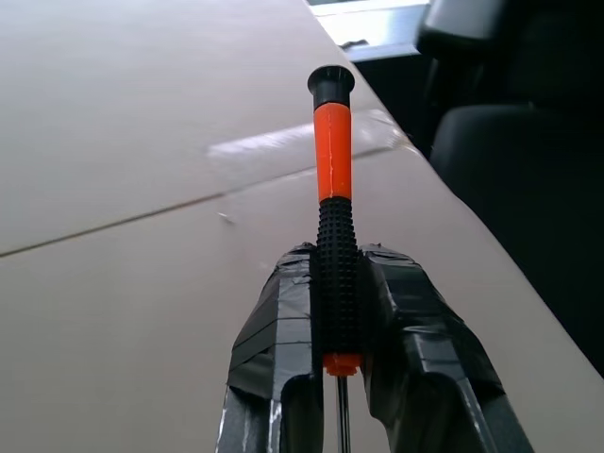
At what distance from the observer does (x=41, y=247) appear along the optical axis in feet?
0.63

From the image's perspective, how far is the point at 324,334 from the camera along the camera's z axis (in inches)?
3.14

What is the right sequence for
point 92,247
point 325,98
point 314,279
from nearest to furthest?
point 314,279 < point 325,98 < point 92,247

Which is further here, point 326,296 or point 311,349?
point 326,296

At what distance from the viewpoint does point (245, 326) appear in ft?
0.22

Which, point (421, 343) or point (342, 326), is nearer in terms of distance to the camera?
point (421, 343)

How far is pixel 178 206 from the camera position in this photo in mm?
206

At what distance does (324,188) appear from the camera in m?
0.10

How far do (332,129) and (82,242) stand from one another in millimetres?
154

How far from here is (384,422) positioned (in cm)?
6.8

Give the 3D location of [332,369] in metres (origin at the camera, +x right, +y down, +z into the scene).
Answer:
(0.008, 0.031, 0.080)

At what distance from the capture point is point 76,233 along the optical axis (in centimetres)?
19.6

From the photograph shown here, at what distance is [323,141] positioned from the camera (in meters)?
0.11

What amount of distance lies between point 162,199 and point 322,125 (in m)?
0.13

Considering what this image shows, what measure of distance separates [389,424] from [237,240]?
0.14m

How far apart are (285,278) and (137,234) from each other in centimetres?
14.4

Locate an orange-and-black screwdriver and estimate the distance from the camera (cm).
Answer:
[333,151], 10.5 cm

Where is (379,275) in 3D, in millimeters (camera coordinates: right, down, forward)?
(16, 9, 72)
